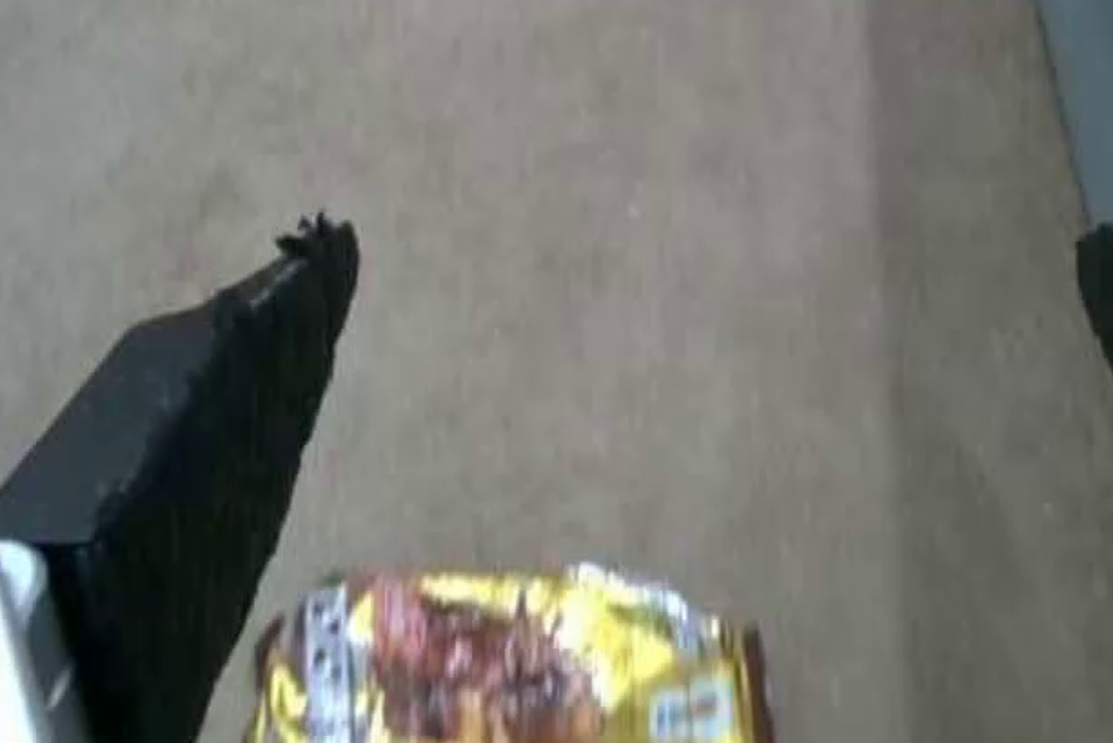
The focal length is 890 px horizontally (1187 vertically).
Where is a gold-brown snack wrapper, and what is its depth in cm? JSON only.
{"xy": [420, 694], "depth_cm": 34.2}
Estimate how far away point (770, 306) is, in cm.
47.2
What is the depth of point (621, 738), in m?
0.329
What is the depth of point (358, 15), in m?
0.621
